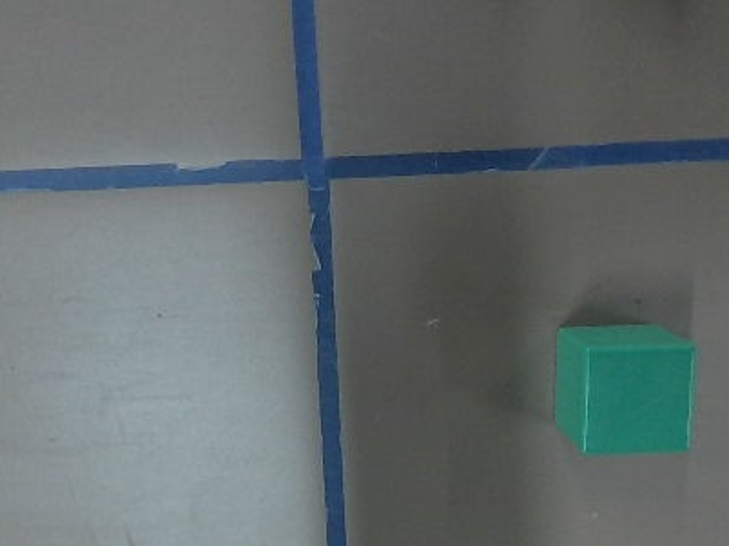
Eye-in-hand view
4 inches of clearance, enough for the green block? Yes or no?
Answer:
yes
